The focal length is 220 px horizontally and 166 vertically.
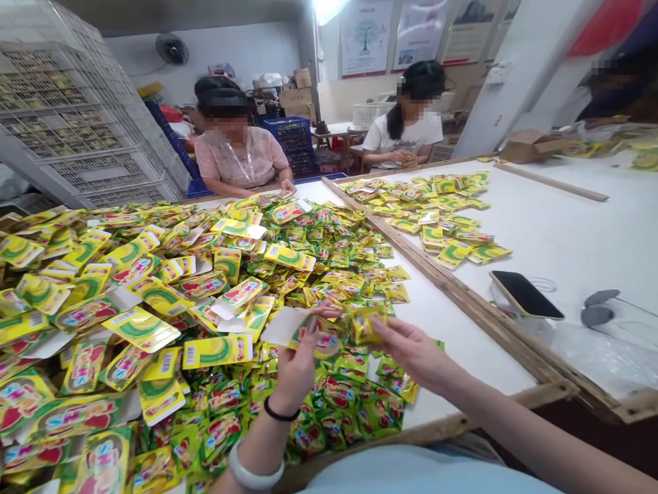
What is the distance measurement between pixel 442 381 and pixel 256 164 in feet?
3.935

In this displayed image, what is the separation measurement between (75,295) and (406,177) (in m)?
1.341

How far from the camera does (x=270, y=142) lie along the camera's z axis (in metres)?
1.045

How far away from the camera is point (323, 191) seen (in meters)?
1.078

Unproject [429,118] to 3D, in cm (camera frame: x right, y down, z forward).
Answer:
(53.3, -91.5, 121.2)

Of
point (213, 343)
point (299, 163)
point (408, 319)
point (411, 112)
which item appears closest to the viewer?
point (213, 343)

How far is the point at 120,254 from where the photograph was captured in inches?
16.53

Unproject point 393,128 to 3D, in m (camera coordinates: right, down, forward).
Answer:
(0.351, -0.878, 1.233)

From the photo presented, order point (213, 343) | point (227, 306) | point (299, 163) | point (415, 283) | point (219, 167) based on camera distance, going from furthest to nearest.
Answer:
point (299, 163) → point (219, 167) → point (415, 283) → point (227, 306) → point (213, 343)

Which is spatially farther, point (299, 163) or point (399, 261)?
point (299, 163)

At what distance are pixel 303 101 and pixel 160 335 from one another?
471.5cm

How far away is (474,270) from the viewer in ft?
2.077

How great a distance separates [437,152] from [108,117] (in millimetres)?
3627

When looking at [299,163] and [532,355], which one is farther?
[299,163]

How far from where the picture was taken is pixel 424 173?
47.98 inches

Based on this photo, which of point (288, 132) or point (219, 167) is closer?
point (219, 167)

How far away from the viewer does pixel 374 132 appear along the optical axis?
125.2cm

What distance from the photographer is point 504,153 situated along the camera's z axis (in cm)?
135.1

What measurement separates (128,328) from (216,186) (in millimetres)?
853

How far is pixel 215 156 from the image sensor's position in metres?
0.965

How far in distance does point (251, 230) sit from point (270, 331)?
14.14 inches

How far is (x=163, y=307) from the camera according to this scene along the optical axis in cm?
38.3

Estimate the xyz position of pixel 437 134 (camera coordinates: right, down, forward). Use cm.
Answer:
(62.3, -86.9, 131.9)
